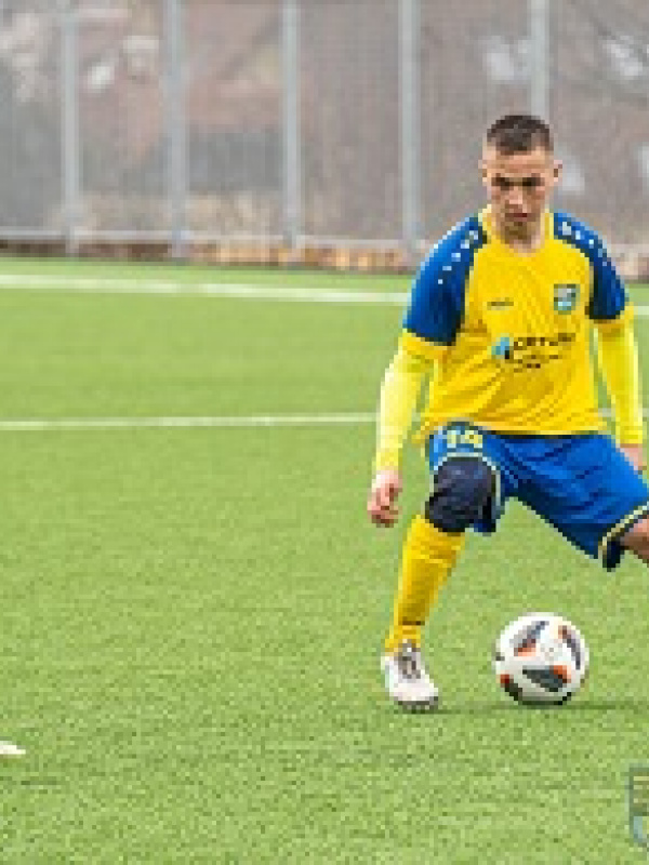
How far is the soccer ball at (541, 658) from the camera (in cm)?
1913.0
